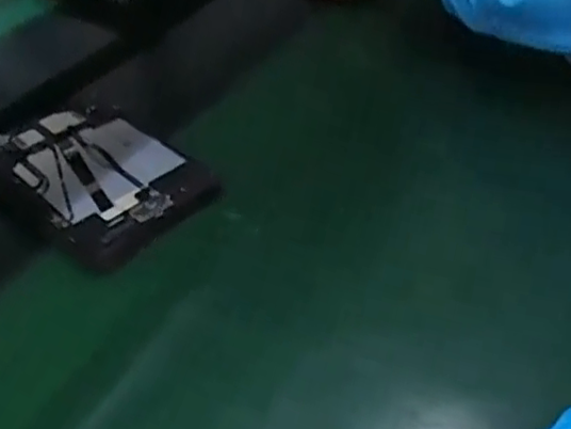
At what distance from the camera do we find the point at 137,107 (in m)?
1.166

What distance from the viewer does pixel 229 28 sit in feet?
3.362

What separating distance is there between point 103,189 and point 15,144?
0.426 feet

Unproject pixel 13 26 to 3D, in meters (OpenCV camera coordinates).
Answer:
(-0.450, -0.310, 1.073)

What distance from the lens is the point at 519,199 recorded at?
2.914ft

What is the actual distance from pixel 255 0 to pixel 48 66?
394 mm

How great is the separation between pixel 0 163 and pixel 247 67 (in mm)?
494

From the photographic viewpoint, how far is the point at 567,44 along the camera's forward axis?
0.673 m

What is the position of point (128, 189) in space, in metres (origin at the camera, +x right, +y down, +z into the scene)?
(-0.149, -0.024, 0.626)

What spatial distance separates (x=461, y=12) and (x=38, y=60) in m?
0.724

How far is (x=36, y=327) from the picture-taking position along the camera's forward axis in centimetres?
51.8

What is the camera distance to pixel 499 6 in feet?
2.209

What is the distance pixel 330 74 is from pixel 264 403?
0.619 metres

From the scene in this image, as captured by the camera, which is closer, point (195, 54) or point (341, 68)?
point (341, 68)

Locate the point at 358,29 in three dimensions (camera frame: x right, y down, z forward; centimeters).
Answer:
(10.2, -25.8, 92.8)

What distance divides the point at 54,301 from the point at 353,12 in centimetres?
59.6

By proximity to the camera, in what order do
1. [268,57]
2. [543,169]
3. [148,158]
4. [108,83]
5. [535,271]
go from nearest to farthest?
[148,158], [543,169], [535,271], [268,57], [108,83]

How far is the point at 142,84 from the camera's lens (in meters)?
1.135

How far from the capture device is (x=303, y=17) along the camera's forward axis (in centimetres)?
96.9

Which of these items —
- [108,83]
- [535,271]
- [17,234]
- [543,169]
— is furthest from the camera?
[108,83]

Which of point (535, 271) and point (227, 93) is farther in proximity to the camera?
point (227, 93)

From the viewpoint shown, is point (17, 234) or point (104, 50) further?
point (104, 50)

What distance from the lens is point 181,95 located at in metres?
1.136
